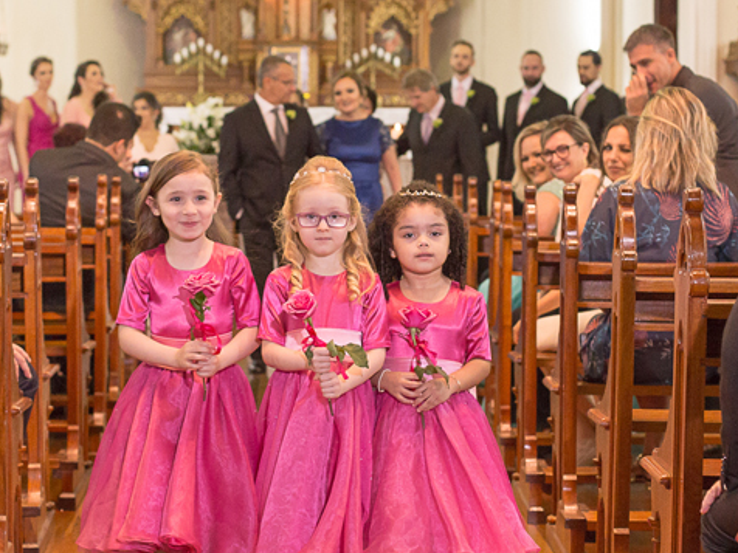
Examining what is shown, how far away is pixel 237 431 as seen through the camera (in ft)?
10.6

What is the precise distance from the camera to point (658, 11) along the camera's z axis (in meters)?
12.1

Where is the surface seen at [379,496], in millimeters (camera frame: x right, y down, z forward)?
(24, 522, 3157)

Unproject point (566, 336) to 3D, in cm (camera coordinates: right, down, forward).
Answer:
(59, 18, 405)

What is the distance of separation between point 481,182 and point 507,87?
594cm

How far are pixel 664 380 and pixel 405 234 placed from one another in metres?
1.26

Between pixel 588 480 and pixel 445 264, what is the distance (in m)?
1.83

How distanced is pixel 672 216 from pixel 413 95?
4702 millimetres

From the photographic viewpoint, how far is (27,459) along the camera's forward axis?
4.36 m

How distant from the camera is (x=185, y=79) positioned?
46.3 ft

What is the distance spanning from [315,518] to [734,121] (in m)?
2.84

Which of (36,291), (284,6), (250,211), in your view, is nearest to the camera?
(36,291)

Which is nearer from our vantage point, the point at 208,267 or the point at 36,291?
the point at 208,267

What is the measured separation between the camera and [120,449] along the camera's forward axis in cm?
322

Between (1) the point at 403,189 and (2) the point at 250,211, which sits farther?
(2) the point at 250,211

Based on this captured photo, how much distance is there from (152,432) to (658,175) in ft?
6.17

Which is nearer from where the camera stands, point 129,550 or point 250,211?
point 129,550

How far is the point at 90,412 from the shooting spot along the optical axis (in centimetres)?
567

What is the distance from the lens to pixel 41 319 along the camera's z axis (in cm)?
434

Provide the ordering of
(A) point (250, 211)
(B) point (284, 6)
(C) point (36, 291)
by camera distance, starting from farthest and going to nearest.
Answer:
(B) point (284, 6) > (A) point (250, 211) > (C) point (36, 291)

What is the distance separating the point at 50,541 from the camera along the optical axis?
427 cm

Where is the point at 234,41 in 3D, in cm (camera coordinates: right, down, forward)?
(-142, -250, 1420)

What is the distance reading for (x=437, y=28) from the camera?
14.8 meters
